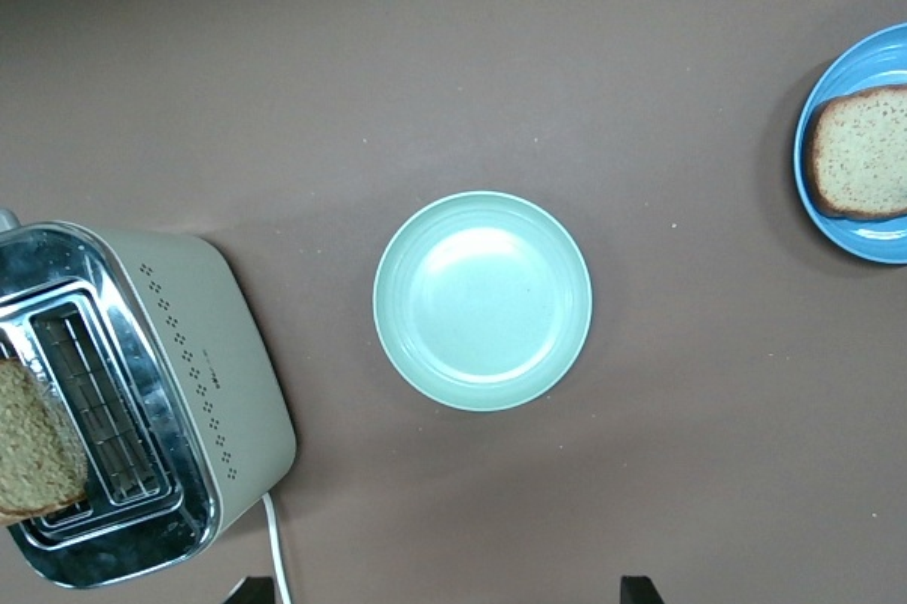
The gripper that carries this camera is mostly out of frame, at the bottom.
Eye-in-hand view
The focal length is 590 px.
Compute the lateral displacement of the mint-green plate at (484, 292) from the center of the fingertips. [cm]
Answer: Roughly 0.7 cm right for the mint-green plate.
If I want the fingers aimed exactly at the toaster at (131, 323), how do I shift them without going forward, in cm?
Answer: Translate 22.3 cm left and 7.2 cm up.
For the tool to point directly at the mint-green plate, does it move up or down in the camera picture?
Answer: Up, in the image.
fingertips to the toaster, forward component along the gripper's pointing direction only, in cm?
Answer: It's 22.3 cm.
